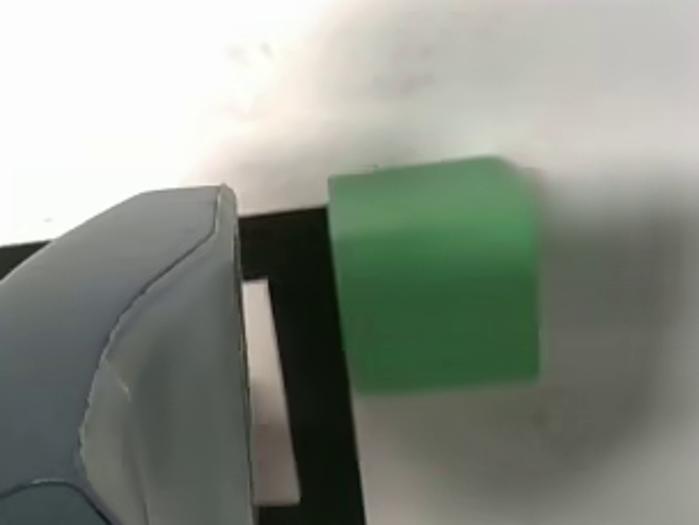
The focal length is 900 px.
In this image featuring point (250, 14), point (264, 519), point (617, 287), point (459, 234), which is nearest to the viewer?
point (459, 234)

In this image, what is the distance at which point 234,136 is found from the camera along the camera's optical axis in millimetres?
214

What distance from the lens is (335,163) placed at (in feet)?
0.716

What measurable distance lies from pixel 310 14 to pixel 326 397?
101mm

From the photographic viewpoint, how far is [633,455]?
0.256 metres

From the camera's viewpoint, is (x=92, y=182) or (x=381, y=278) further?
(x=92, y=182)

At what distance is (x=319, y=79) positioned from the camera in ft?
0.689

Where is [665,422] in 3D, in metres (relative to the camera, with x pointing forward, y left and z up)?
(0.252, -0.084, -0.043)

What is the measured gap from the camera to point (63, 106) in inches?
8.22

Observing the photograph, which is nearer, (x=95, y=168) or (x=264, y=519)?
(x=95, y=168)

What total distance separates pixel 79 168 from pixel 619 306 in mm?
140

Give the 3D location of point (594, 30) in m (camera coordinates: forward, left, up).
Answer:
(0.209, -0.054, 0.052)

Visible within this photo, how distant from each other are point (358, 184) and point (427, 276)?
0.036 m

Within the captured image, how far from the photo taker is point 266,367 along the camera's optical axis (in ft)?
0.787

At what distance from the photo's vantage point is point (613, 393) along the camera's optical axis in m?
0.247

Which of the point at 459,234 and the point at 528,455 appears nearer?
the point at 459,234

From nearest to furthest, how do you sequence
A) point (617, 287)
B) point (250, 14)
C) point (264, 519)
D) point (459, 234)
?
point (459, 234) → point (250, 14) → point (617, 287) → point (264, 519)

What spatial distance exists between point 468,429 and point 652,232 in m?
0.070

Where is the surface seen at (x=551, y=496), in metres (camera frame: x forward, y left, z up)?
(0.260, -0.056, -0.066)

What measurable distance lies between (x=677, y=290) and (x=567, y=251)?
1.19 inches

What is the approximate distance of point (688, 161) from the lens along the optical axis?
223 millimetres

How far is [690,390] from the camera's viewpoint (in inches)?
9.77
